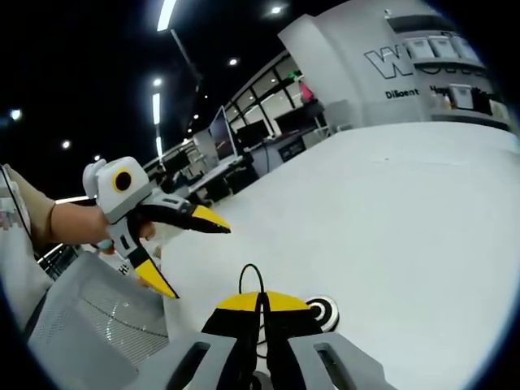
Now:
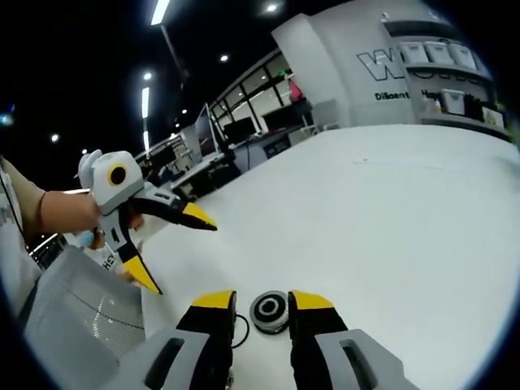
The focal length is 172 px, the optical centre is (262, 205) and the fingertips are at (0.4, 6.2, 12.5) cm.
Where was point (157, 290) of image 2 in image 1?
[173, 294]
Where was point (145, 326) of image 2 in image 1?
[169, 331]
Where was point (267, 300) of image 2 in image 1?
[312, 304]
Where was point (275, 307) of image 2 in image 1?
[322, 311]
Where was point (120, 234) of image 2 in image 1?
[130, 240]
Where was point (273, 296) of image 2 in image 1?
[317, 301]
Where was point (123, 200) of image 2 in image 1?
[131, 207]
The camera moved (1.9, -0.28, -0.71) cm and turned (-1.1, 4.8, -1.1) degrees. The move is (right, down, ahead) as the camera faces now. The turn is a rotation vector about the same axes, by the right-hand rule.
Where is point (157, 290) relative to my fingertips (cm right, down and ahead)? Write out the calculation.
In image 1: (173, 294)
Lens distortion: too large to triangulate
Depth ≈ 13.1 cm
Right of the camera ≈ -10.4 cm
Down from the camera ≈ 8.4 cm
From the fingertips = (right, down, depth) − fingertips = (-10.4, 8.4, 13.1) − (0.4, 6.2, 12.5) = (-10.8, 2.2, 0.6) cm
Is that point where the fingertips would close? no
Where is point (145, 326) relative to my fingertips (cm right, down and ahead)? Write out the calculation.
In image 1: (169, 331)
Lens distortion: too large to triangulate
Depth ≈ 16.7 cm
Right of the camera ≈ -17.8 cm
Down from the camera ≈ 18.5 cm
From the fingertips = (right, down, depth) − fingertips = (-17.8, 18.5, 16.7) − (0.4, 6.2, 12.5) = (-18.2, 12.3, 4.2) cm
Is that point where the fingertips would close? no
